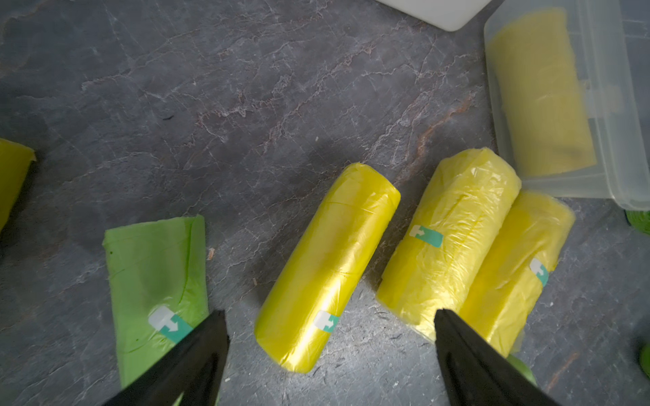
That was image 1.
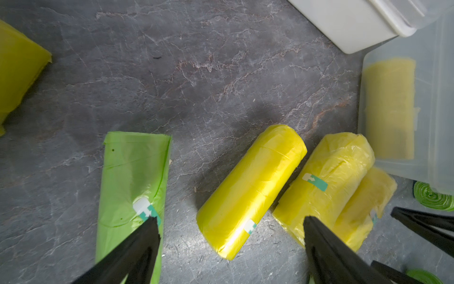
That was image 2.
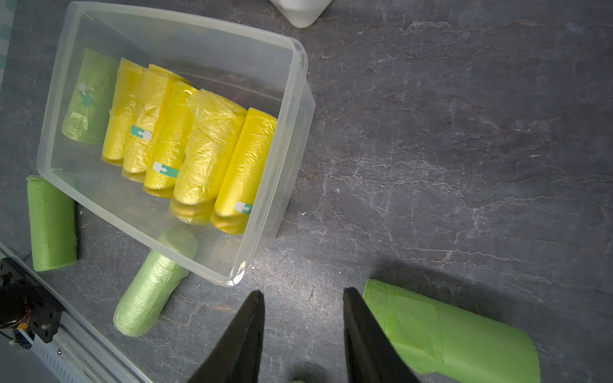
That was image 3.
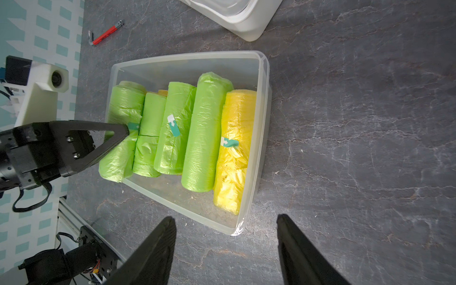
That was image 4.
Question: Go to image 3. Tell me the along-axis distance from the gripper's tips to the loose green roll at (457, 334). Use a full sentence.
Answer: Moving straight along its axis, the tool tip reaches the level of the loose green roll at (457, 334) after 42 millimeters.

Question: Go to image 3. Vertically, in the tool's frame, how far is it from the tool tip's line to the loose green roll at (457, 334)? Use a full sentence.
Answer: Relative to where the jaws point in the wrist view, the loose green roll at (457, 334) is 88 millimeters down.

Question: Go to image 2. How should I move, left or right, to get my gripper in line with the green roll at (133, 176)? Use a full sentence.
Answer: The side of the gripper that the green roll at (133, 176) is on is the left.

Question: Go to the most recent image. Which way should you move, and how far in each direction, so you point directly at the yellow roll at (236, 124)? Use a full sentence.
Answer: Before approaching the yellow roll at (236, 124), the arm must first move 13 millimeters to the right and 20 millimeters up.

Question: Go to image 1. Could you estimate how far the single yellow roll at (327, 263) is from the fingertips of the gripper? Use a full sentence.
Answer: The single yellow roll at (327, 263) is located 54 millimeters from the end effector's fingertips.

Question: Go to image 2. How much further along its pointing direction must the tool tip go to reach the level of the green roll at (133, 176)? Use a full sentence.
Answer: The approach-axis offset between the TCP and the green roll at (133, 176) is 31 millimeters.

